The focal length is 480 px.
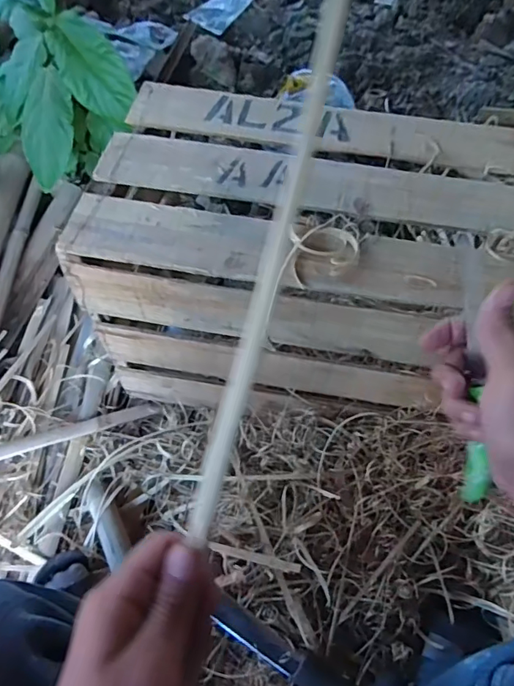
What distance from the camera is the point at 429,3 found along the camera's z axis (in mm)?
1595

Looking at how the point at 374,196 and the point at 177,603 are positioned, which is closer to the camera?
the point at 177,603

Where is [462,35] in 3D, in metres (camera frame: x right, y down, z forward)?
(0.601, -0.889, 1.504)

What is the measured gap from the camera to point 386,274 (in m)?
0.558

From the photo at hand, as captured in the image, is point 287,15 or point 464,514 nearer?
point 464,514

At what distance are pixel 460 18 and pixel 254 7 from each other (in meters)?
0.618

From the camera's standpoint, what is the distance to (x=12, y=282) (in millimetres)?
960

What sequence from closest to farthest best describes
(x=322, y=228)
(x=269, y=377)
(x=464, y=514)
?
(x=322, y=228) → (x=464, y=514) → (x=269, y=377)

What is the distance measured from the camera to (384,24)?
154.6 centimetres

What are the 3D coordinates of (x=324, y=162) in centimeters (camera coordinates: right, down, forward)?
(9.0, -23.8, 67.3)

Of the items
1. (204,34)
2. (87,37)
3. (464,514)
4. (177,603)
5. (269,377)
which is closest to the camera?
(177,603)

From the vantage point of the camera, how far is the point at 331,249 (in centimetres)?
57.3

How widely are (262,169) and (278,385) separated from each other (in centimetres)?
31.8

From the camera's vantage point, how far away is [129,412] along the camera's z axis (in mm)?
847

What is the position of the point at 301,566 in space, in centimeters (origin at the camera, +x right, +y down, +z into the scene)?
(6.1, 30.5, 63.5)

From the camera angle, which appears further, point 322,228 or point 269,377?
point 269,377

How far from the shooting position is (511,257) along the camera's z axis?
566 mm

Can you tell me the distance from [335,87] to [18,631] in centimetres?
119.2

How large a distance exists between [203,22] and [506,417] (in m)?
1.601

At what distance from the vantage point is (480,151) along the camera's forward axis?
67.4cm

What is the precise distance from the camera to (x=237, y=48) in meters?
1.451

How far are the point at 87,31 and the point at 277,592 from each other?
983 mm

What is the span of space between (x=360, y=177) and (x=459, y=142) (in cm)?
15.0
